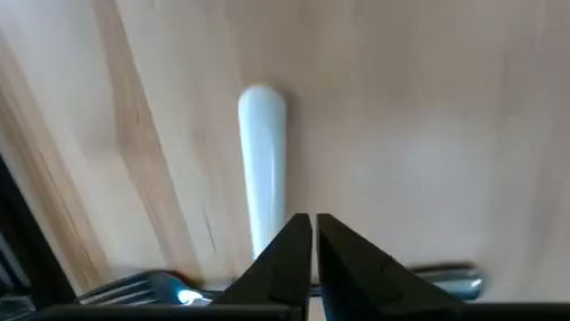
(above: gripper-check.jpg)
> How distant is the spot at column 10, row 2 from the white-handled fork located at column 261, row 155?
11.6 cm
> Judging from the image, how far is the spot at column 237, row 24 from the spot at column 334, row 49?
3.5 cm
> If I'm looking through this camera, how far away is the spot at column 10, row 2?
14.2 cm
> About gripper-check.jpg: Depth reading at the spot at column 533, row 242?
13.7 cm
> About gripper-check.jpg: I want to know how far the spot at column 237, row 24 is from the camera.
12.7 cm
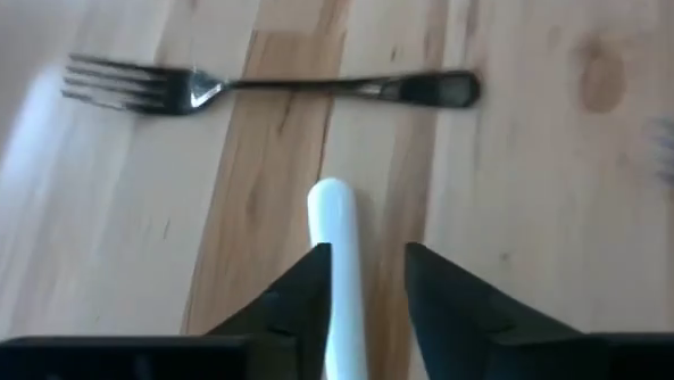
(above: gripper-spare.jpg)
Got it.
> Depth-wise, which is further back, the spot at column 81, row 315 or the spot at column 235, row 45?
The spot at column 235, row 45
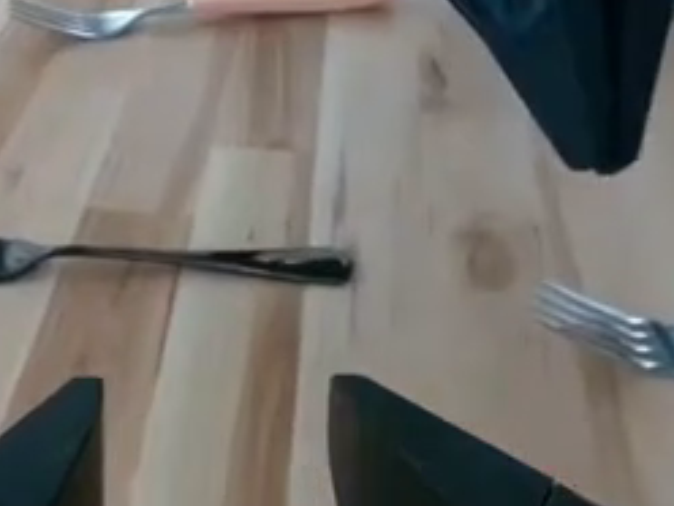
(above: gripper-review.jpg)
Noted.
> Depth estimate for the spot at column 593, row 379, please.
29.9 cm
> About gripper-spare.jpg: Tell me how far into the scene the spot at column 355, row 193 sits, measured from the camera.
14.9 cm
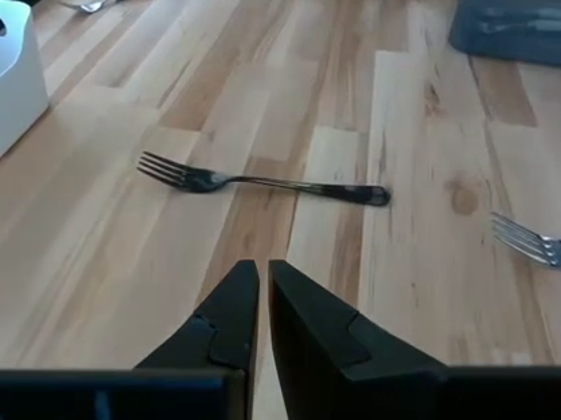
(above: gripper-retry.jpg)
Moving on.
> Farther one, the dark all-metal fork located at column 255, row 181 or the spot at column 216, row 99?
The spot at column 216, row 99
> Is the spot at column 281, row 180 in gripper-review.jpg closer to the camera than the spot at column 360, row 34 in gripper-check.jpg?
Nope
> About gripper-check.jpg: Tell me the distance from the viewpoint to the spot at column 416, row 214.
14.3 cm
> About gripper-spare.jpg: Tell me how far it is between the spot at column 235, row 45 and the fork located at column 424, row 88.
8.9 cm
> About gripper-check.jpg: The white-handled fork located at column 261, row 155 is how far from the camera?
14.2 cm
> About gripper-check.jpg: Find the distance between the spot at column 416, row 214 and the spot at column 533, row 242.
4.5 cm
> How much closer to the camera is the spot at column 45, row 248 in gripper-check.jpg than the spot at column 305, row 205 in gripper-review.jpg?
14.8 cm
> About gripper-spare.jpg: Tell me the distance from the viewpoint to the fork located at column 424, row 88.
15.7 cm
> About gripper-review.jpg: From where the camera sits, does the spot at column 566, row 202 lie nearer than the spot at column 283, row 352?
Nope
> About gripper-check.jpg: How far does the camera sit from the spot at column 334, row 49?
12.3 cm
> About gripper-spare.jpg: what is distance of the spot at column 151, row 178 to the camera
15.8 cm
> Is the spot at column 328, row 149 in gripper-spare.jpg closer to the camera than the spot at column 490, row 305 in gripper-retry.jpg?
Yep
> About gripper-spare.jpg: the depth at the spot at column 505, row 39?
16.1 cm
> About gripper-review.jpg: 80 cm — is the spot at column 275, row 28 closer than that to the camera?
Yep
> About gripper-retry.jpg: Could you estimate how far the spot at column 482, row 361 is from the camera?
23.2 cm
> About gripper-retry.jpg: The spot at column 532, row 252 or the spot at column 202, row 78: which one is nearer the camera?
The spot at column 532, row 252
